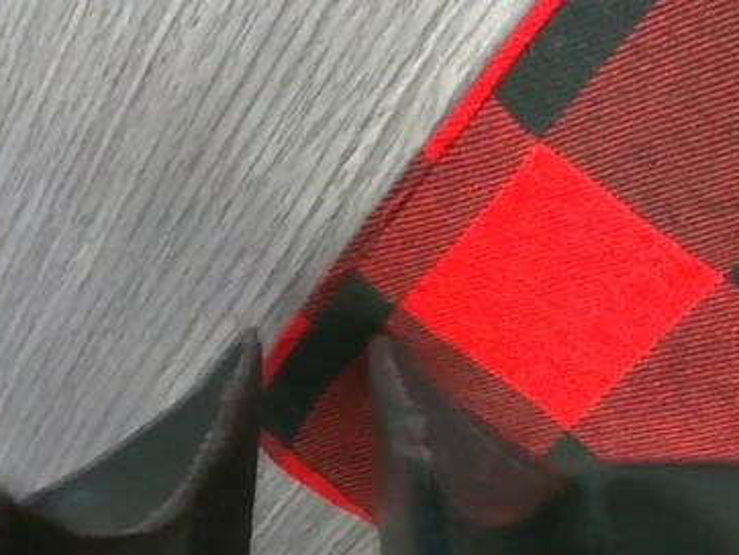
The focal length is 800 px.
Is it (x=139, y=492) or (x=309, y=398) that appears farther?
(x=309, y=398)

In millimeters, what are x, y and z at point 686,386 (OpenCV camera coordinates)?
(56, 19, 144)

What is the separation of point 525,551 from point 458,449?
0.046 meters

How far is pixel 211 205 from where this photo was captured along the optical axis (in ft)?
0.486

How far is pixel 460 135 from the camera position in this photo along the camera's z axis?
0.135 m

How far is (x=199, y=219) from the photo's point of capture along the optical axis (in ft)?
0.491

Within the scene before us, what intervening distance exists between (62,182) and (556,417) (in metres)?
0.104

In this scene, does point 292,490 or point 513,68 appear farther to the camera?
point 292,490

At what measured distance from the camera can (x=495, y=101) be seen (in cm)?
13.2

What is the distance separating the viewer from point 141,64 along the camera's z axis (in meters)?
0.140

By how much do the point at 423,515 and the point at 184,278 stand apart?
90 millimetres

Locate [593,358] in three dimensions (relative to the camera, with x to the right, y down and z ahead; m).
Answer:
(0.040, 0.014, 0.146)

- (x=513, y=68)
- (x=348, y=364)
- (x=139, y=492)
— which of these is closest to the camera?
(x=139, y=492)

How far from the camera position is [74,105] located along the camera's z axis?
145 millimetres

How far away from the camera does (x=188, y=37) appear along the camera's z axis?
0.450ft

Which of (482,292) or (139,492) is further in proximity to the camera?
(482,292)

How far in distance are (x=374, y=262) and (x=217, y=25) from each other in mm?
50

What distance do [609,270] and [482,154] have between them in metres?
0.030

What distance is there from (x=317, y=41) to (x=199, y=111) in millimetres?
25

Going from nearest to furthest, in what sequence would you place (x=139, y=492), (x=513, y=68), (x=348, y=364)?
(x=139, y=492) → (x=513, y=68) → (x=348, y=364)

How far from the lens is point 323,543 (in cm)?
17.4

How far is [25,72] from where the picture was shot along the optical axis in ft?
0.475

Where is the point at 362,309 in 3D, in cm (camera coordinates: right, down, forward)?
(-0.1, 0.6, 15.0)
